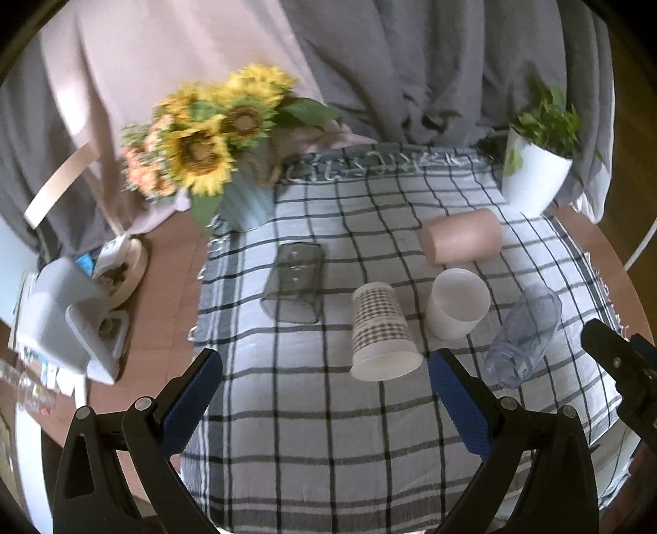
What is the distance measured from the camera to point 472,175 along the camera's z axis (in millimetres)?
467

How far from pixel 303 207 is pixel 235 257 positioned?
6.18 inches

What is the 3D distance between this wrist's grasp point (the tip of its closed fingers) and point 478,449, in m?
0.092

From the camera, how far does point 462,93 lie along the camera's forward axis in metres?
0.317

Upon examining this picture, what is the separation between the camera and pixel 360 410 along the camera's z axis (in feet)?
0.821

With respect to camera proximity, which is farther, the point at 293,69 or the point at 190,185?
the point at 293,69

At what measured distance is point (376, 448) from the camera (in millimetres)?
222

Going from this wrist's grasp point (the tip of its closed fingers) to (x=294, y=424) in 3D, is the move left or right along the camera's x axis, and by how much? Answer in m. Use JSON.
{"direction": "left", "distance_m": 0.035}

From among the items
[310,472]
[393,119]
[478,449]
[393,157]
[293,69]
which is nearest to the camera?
[478,449]

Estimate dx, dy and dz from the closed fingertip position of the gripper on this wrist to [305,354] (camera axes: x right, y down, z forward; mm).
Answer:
(-24, 58, 168)

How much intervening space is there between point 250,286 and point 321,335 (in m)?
0.136

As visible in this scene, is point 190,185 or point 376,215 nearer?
point 190,185

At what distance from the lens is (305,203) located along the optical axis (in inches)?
18.28

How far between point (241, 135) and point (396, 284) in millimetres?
275

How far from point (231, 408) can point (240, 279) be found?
0.646 feet

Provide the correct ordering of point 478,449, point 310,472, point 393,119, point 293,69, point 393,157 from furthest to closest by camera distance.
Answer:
1. point 393,157
2. point 393,119
3. point 293,69
4. point 310,472
5. point 478,449

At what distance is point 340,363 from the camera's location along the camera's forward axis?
286 mm

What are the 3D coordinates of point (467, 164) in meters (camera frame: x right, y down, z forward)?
(0.331, -0.265, 0.474)

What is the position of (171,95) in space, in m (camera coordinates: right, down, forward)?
(-0.214, -0.254, 0.231)

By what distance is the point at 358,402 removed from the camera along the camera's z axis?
10.05 inches

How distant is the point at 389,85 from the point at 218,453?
24.57 inches

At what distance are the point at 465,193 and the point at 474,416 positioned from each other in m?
0.492

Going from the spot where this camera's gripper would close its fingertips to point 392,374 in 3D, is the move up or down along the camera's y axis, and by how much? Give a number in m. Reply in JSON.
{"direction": "down", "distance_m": 0.071}

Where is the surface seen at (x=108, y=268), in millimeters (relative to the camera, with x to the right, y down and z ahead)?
(-459, -20, 387)

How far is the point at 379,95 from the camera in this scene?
0.373m

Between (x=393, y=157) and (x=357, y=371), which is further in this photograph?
(x=393, y=157)

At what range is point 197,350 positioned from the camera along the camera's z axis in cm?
31.6
